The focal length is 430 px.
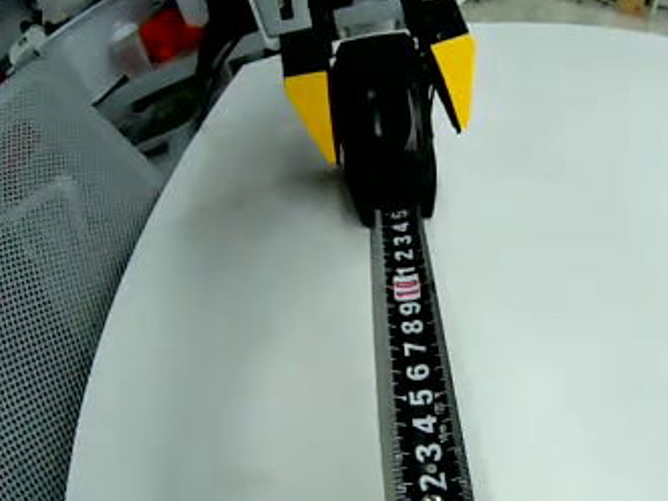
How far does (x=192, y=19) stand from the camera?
3.599 feet

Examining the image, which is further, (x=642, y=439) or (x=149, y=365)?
(x=149, y=365)

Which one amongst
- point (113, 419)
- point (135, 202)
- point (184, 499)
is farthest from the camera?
point (135, 202)

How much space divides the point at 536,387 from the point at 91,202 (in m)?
0.306

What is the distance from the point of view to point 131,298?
0.772ft

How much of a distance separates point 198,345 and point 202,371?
1.6 cm

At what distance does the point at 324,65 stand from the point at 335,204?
8.0 cm

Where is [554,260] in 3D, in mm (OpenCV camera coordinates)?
(99, 3, 175)

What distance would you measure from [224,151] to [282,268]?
0.168 m

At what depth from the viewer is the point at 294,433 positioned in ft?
0.487

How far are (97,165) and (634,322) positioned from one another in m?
0.358

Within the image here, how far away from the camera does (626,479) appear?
10.1 centimetres

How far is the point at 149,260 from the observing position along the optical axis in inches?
10.18

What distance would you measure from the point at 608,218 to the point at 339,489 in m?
0.181

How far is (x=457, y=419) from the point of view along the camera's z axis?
129mm

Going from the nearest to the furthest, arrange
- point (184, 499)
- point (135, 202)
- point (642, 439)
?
point (642, 439) < point (184, 499) < point (135, 202)

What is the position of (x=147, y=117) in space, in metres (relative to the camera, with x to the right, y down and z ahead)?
(-0.781, -0.549, 1.577)

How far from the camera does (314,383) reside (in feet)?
0.532

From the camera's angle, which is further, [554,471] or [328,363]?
[328,363]

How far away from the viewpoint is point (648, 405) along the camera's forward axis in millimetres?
115

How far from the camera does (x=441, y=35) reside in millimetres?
184

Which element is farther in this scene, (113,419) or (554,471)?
(113,419)

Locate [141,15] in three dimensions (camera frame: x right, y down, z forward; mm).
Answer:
(-611, -700, 1041)
